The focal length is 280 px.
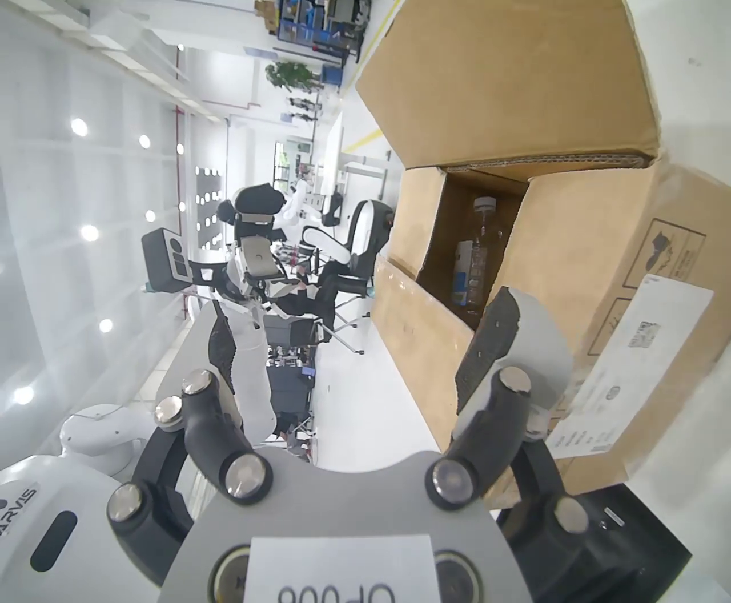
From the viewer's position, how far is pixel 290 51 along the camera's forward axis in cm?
416.3

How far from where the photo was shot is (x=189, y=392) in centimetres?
7.4

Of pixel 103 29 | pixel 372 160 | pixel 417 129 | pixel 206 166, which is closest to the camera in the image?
pixel 417 129

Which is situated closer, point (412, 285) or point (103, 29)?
point (412, 285)

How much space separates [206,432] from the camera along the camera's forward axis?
0.066m

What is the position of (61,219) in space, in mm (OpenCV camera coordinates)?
(-4290, -1086, 3744)

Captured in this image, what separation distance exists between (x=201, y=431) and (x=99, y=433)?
1.930 feet

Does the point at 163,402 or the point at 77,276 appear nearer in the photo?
the point at 163,402

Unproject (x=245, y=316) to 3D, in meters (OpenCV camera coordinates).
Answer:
(-0.176, 0.037, 0.438)

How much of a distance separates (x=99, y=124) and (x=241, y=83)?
108.76 inches

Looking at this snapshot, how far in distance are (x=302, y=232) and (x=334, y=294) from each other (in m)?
0.599

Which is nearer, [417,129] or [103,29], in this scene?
[417,129]

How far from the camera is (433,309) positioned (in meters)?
0.254

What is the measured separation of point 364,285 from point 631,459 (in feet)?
7.499

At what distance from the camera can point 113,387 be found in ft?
16.880

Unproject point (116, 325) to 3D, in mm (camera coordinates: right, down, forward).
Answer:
(-4527, 619, 5039)

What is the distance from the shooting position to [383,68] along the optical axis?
0.245 meters

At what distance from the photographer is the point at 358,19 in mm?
3413

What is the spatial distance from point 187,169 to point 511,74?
7926mm

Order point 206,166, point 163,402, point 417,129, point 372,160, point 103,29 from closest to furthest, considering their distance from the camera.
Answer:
1. point 163,402
2. point 417,129
3. point 372,160
4. point 103,29
5. point 206,166

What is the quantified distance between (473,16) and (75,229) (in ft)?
19.309

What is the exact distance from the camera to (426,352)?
26.3 cm

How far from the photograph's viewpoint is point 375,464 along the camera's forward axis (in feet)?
7.440
